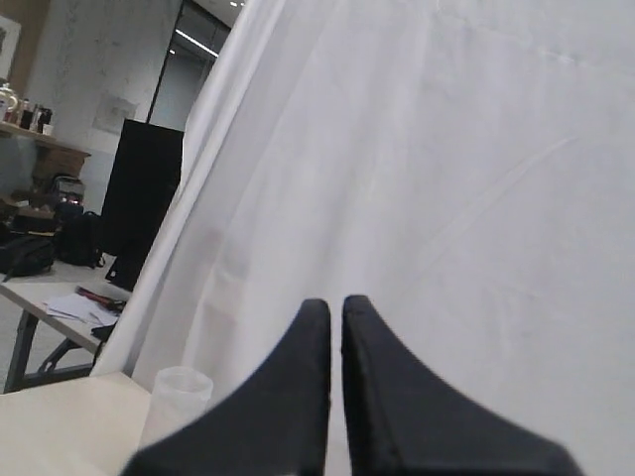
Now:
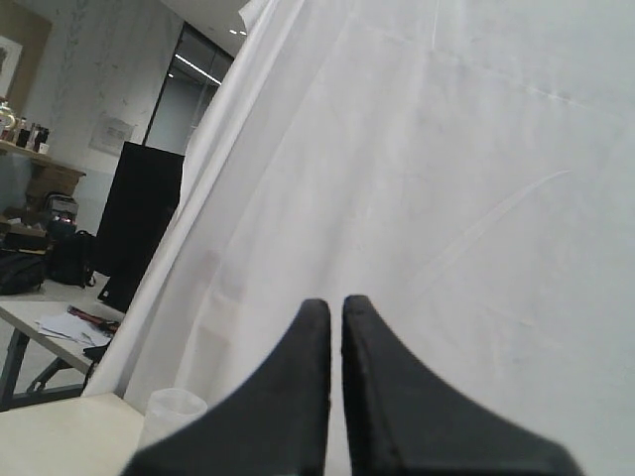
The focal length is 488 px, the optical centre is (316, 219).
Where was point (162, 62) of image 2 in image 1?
[162, 38]
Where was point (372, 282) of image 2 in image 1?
[377, 258]
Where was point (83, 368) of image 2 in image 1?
[92, 348]
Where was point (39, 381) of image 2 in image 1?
[49, 361]
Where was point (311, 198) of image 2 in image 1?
[313, 172]
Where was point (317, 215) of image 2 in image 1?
[320, 190]
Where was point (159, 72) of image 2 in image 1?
[160, 49]
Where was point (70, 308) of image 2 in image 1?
[78, 289]
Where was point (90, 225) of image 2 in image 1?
[96, 206]
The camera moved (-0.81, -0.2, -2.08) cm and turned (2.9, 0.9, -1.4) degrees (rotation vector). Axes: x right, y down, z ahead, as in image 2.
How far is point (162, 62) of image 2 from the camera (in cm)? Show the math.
In image 1: (162, 38)
Lens distortion: small
With the camera's turn undone = (162, 38) rotated by (-2.9, -0.9, 1.4) degrees = (160, 61)
Disparity in x = 160 − 162 = -2 px, too small to triangulate
Estimated depth ≈ 589.3 cm
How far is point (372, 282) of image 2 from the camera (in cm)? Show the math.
In image 1: (377, 258)
Lens distortion: small
With the camera's turn undone = (377, 258) rotated by (-2.9, -0.9, 1.4) degrees = (368, 284)
Disparity in x = 368 − 372 = -4 px, too small to triangulate
Estimated depth ≈ 86.5 cm
